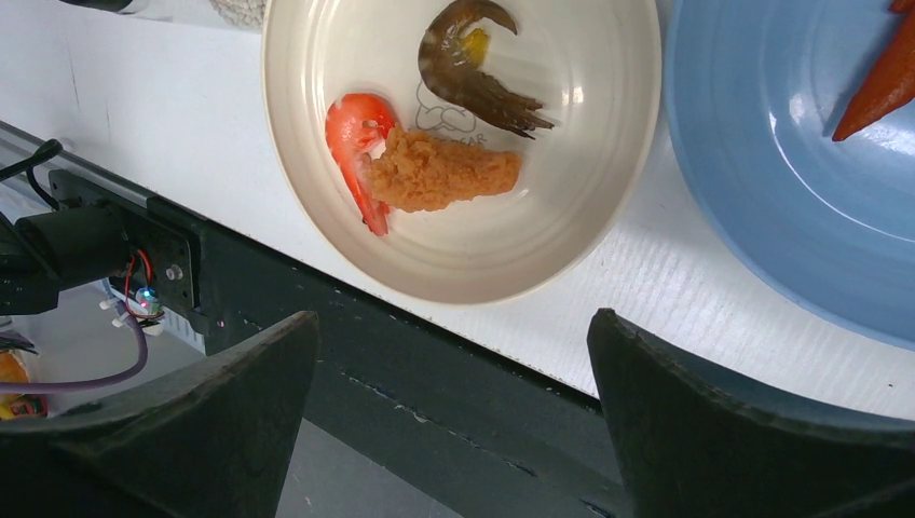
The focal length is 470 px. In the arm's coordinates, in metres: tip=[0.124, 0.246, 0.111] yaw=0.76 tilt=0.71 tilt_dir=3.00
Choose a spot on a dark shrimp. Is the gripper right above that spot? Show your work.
Dark shrimp: pixel (475, 65)
Where the gripper would land: (540, 248)
Offset right in the image: about -0.036 m
Offset up in the image: about 0.081 m
Image right, in the arm's axes = (cos(yaw), sin(yaw)) = (cos(0.76), sin(0.76)) = (0.725, 0.689)
Image up, in the arm's axes = (-sin(yaw), cos(yaw)) = (-0.689, 0.725)
Move = offset right * image right + offset up * image up = -0.036 * (0.725, 0.689) + 0.081 * (-0.689, 0.725) = (-0.082, 0.034) m
Goal = tip + move = (0.124, 0.246) + (-0.082, 0.034) = (0.042, 0.280) m
Distance to move = sqrt((-0.082)^2 + 0.034^2) = 0.089 m
Lined up (within 0.02 m)? 0.089 >= 0.02, so no
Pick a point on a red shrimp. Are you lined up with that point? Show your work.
Red shrimp: pixel (356, 135)
Where the gripper would land: (540, 248)
Offset right in the image: about -0.104 m
Offset up in the image: about 0.048 m
Image right, in the arm's axes = (cos(yaw), sin(yaw)) = (cos(0.76), sin(0.76)) = (0.725, 0.689)
Image up, in the arm's axes = (-sin(yaw), cos(yaw)) = (-0.689, 0.725)
Move = offset right * image right + offset up * image up = -0.104 * (0.725, 0.689) + 0.048 * (-0.689, 0.725) = (-0.108, -0.037) m
Goal = tip + move = (0.124, 0.246) + (-0.108, -0.037) = (0.016, 0.209) m
Distance to move = sqrt((-0.108)^2 + (-0.037)^2) = 0.114 m
Lined up (within 0.02 m)? 0.114 >= 0.02, so no
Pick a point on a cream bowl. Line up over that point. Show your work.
Cream bowl: pixel (572, 162)
Where the gripper would land: (540, 248)
Offset right in the image: about 0.010 m
Offset up in the image: about 0.040 m
Image right, in the arm's axes = (cos(yaw), sin(yaw)) = (cos(0.76), sin(0.76)) = (0.725, 0.689)
Image up, in the arm's axes = (-sin(yaw), cos(yaw)) = (-0.689, 0.725)
Move = offset right * image right + offset up * image up = 0.010 * (0.725, 0.689) + 0.040 * (-0.689, 0.725) = (-0.020, 0.036) m
Goal = tip + move = (0.124, 0.246) + (-0.020, 0.036) = (0.104, 0.282) m
Distance to move = sqrt((-0.020)^2 + 0.036^2) = 0.041 m
Lined up already (within 0.02 m)? 0.041 >= 0.02, so no
